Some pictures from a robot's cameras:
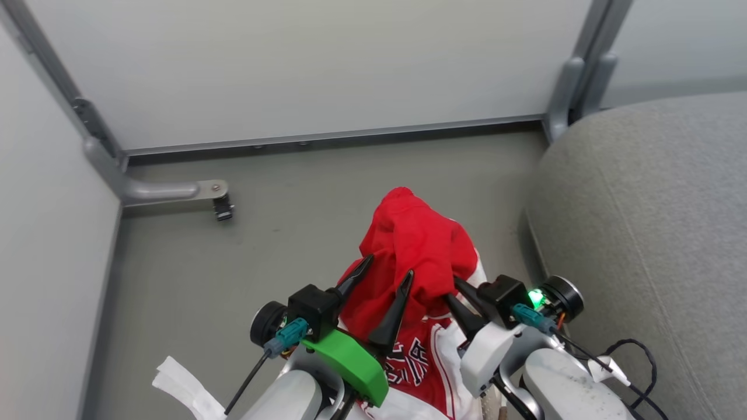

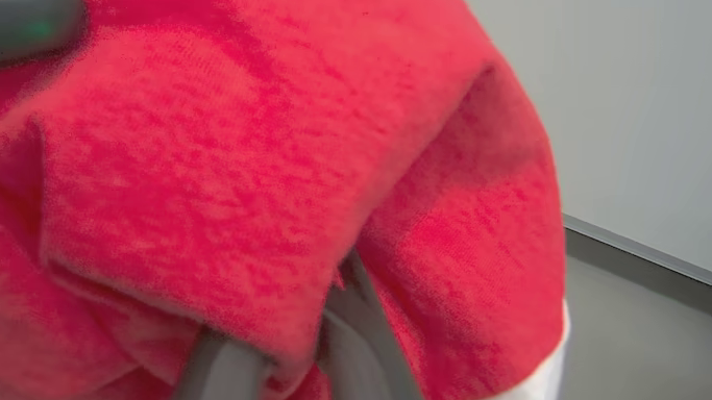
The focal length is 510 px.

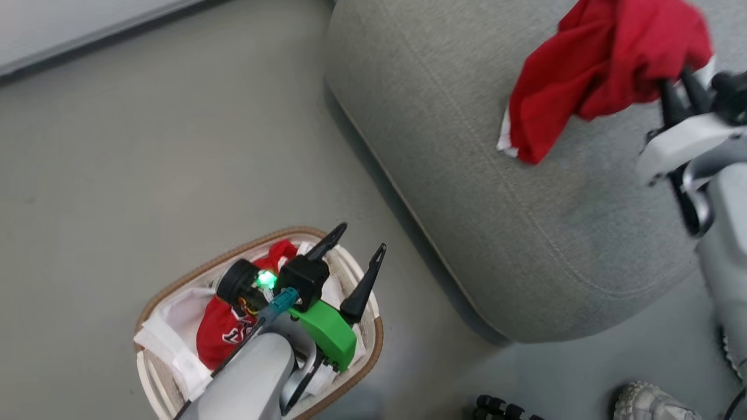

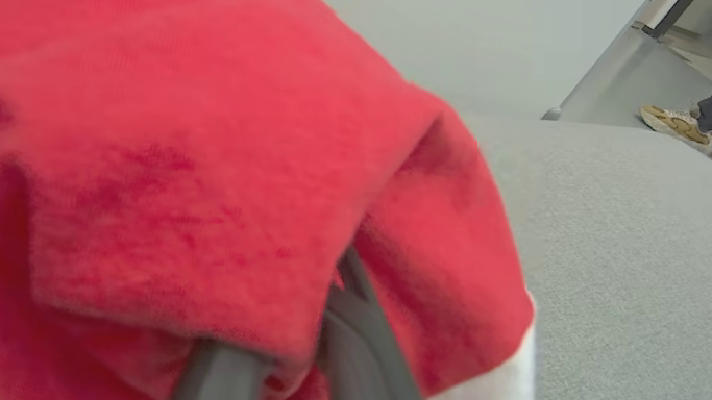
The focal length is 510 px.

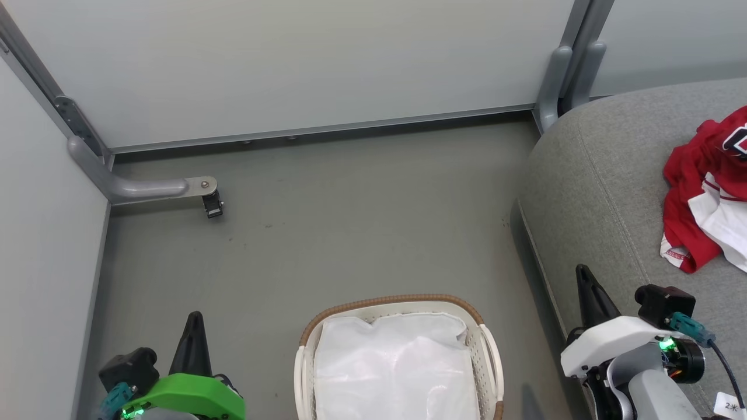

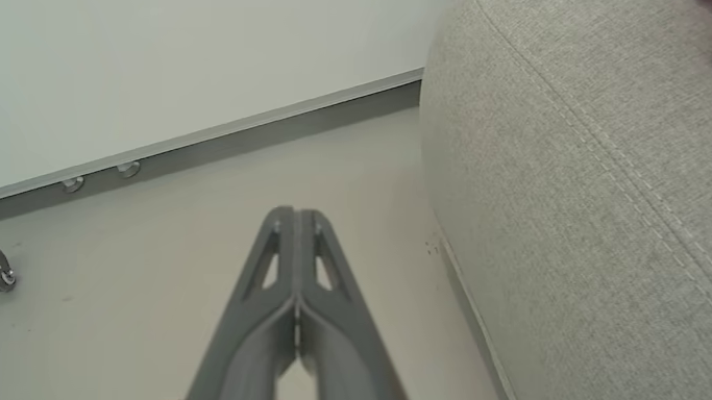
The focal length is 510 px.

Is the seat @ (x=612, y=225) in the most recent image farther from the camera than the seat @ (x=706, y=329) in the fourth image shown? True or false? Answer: false
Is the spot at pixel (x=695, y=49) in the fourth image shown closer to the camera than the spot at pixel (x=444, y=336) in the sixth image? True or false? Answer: false
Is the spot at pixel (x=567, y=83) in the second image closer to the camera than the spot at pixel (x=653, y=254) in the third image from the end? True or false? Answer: false
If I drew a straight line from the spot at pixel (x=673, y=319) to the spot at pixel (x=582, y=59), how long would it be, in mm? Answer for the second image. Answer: around 363mm
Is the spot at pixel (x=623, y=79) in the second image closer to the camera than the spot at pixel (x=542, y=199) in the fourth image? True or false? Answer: false
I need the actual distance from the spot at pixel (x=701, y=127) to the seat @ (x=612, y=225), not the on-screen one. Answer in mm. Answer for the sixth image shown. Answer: around 50mm
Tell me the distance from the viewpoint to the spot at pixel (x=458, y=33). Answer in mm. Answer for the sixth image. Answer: around 354mm
